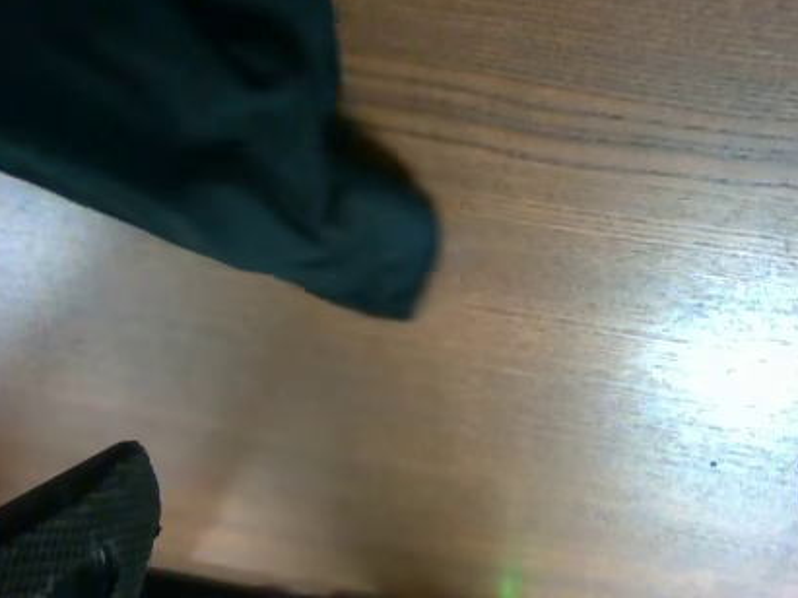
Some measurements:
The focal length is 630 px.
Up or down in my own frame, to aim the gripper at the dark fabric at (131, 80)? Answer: Move up.
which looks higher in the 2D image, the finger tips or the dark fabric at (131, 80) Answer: In the 2D image, the dark fabric at (131, 80) appears higher than the finger tips.
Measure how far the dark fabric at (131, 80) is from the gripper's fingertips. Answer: I estimate 8.3 inches.
